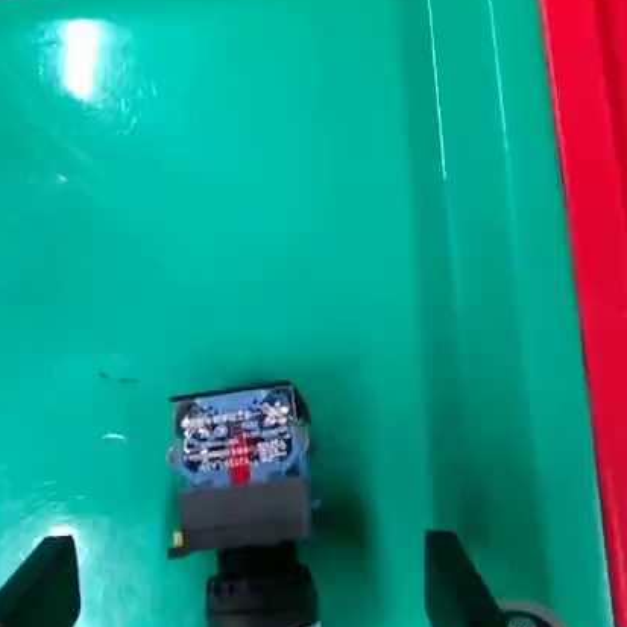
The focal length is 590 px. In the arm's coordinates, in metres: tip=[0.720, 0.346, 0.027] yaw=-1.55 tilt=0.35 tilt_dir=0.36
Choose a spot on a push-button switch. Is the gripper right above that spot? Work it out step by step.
Push-button switch: at (246, 497)
Spot straight below the gripper: (256, 538)
Gap right in the image ~ -0.001 m
Gap up in the image ~ 0.011 m
Image right, in the arm's axes = (cos(yaw), sin(yaw)) = (cos(-1.55), sin(-1.55)) = (0.021, -1.000)
Image up, in the arm's axes = (-sin(yaw), cos(yaw)) = (1.000, 0.021)
Move = gap right * image right + gap up * image up = -0.001 * (0.021, -1.000) + 0.011 * (1.000, 0.021) = (0.011, 0.001) m
Goal = tip + move = (0.720, 0.346) + (0.011, 0.001) = (0.731, 0.347) m
Length of the move = sqrt(0.011**2 + 0.001**2) = 0.011 m
Lined up (within 0.02 m)? 0.011 < 0.02, so yes
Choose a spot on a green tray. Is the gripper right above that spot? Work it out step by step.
Green tray: at (103, 316)
Spot straight below the gripper: (256, 538)
Gap right in the image ~ -0.054 m
Gap up in the image ~ 0.066 m
Image right, in the arm's axes = (cos(yaw), sin(yaw)) = (cos(-1.55), sin(-1.55)) = (0.021, -1.000)
Image up, in the arm's axes = (-sin(yaw), cos(yaw)) = (1.000, 0.021)
Move = gap right * image right + gap up * image up = -0.054 * (0.021, -1.000) + 0.066 * (1.000, 0.021) = (0.065, 0.055) m
Goal = tip + move = (0.720, 0.346) + (0.065, 0.055) = (0.785, 0.401) m
Length of the move = sqrt(0.065**2 + 0.055**2) = 0.085 m
Lined up (within 0.02 m)? 0.085 >= 0.02, so no
